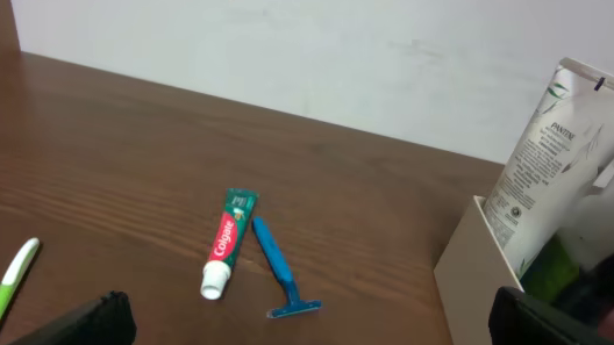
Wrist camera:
Question: Tell which is farther away: pixel x=552, y=135 or pixel x=29, y=207.
Answer: Pixel x=29, y=207

Question: Please give distance of pixel x=400, y=287 from pixel x=29, y=207.
Answer: Roughly 34.2 centimetres

Question: Find the distance between pixel x=222, y=337 and the camera.
Answer: Roughly 26.5 centimetres

